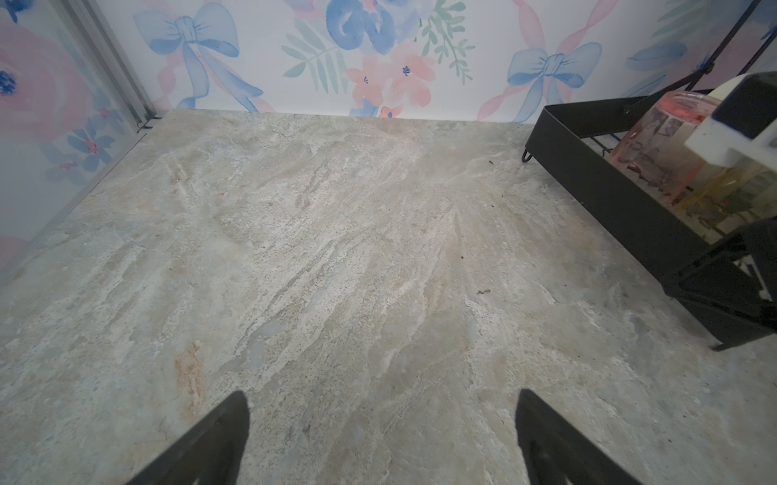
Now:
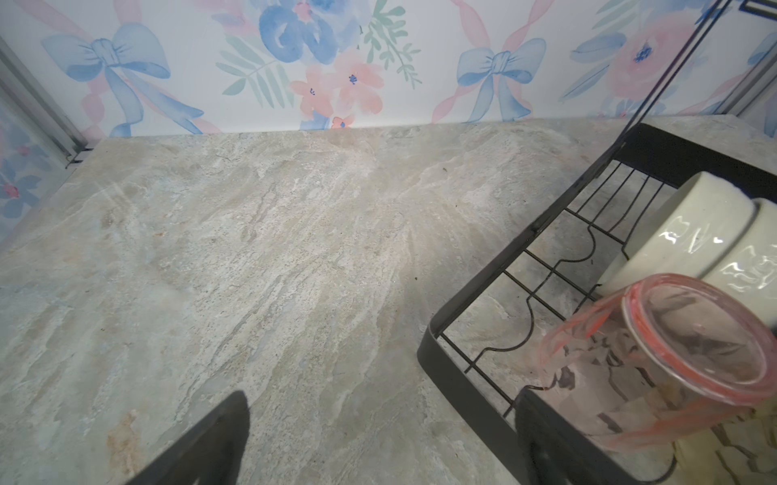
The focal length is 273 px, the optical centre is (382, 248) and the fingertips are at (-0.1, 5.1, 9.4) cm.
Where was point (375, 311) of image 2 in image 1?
[422, 282]
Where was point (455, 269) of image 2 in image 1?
[501, 253]
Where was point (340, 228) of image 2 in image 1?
[388, 205]
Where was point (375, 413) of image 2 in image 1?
[422, 373]
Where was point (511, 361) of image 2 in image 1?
[559, 344]
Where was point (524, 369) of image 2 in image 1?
[572, 352]
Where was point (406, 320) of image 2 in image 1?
[453, 294]
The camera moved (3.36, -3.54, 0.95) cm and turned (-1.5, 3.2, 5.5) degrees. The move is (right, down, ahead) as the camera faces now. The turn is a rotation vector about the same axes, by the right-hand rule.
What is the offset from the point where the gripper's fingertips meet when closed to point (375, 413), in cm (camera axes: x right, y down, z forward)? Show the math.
Match in image 1: (422, 373)
Lens distortion: small
With the camera's turn undone = (422, 373) rotated by (1.5, -3.2, -5.5) degrees = (417, 360)
Shift in y = 360 - 413 = -53 px
Pixels from centre = 360 - 248 = 112 px
Depth = (focal length × move down - pixels from centre × move ahead) / shift = (273 × (-3.54) - 112 × 0.95) / (-53) = (-966.42 - 106.4) / (-53) = -1072.82 / (-53) = 20.2 cm
Right of the camera ≈ -0.5 cm
Down from the camera ≈ 11.5 cm
Offset = (right, down, depth) - fingertips = (-0.5, 11.5, 20.2) - (-0.1, 5.1, 9.4) = (-0.4, 6.4, 10.8) cm
Between the fingers? no
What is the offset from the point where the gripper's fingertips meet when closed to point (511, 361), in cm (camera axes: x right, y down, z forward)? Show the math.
Match in image 1: (559, 344)
Lens distortion: small
With the camera's turn undone = (559, 344) rotated by (1.5, -3.2, -5.5) degrees = (544, 317)
Shift in y = 317 - 361 = -44 px
Pixels from centre = 317 - 248 = 69 px
Depth = (focal length × move down - pixels from centre × move ahead) / shift = (273 × (-3.54) - 69 × 0.95) / (-44) = (-966.42 - 65.55) / (-44) = -1031.97 / (-44) = 23.5 cm
Right of the camera ≈ 11.1 cm
Down from the camera ≈ 9.1 cm
Offset = (right, down, depth) - fingertips = (11.1, 9.1, 23.5) - (-0.1, 5.1, 9.4) = (11.2, 4.0, 14.1) cm
Between the fingers? no
